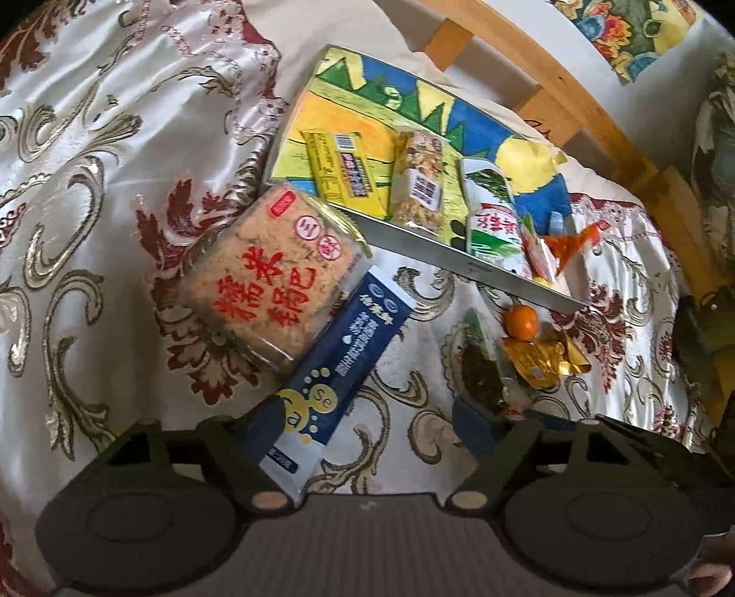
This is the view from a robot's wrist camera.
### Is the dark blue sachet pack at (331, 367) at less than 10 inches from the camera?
yes

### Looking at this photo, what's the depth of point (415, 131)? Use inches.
11.7 inches

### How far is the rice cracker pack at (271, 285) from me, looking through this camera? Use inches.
7.3 inches

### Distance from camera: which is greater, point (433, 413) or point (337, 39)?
point (337, 39)

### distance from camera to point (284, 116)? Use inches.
9.7 inches

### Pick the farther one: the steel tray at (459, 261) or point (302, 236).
the steel tray at (459, 261)

